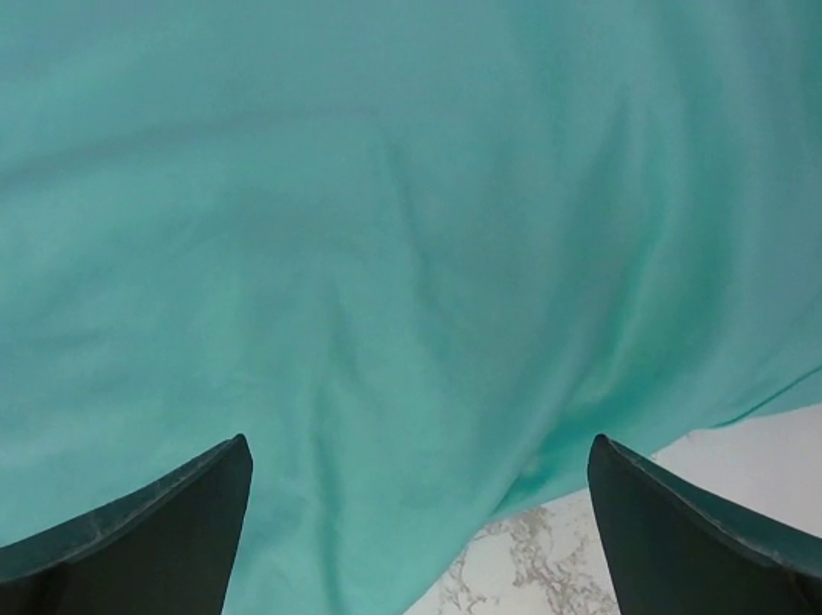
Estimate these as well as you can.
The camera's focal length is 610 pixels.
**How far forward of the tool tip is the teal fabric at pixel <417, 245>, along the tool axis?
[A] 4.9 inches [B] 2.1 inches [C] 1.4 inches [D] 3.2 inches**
[A] 4.9 inches

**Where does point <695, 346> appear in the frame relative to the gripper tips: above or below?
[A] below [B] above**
[B] above

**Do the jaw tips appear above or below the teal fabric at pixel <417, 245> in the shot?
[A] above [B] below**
[B] below

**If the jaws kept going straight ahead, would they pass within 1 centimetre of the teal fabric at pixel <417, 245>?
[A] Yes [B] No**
[B] No

